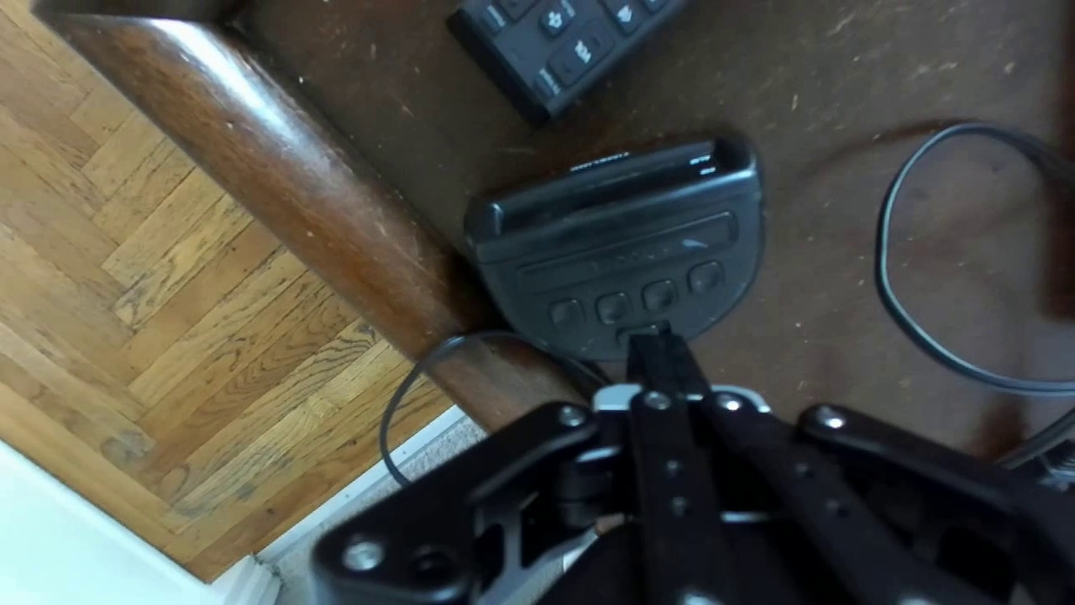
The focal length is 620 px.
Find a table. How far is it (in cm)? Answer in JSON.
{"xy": [327, 227], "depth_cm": 20.3}
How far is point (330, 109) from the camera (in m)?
0.212
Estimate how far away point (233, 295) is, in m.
0.983
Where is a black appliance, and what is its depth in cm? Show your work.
Position in the image: (622, 244)
Opposite edges: (491, 295), (763, 212)
Size in the image = sqrt((763 - 491)**2 + (295 - 212)**2) = 284 px
Real size ~ 8.8 cm
Depth = focal length * real size / size in the image = 620 * 8.8 / 284 = 19.2 cm
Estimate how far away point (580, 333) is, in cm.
20.6
